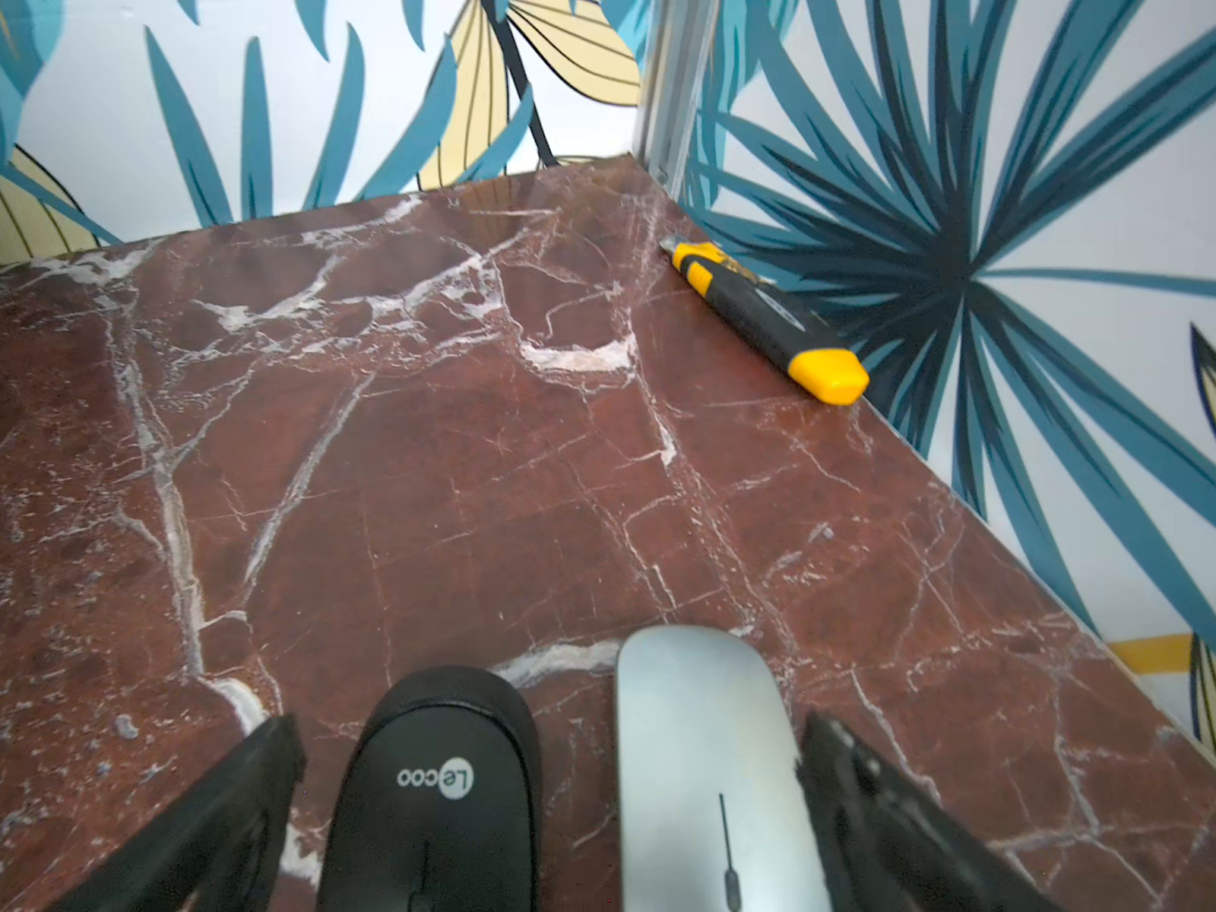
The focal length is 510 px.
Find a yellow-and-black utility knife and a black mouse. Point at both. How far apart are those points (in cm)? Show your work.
Yellow-and-black utility knife: at (768, 316), depth ≈ 27.8 cm
Black mouse: at (438, 789), depth ≈ 14.2 cm
Offset across the image ≈ 21.6 cm
Depth offset = 27.8 − 14.2 = 13.6 cm
Total distance = √(offset across the image² + depth offset²) = √(21.6² + 13.6²) = 25.5 cm
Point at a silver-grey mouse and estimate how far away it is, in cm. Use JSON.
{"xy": [705, 774], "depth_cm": 15.2}
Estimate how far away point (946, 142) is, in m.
0.255
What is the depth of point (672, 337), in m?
0.298
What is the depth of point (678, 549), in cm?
22.0
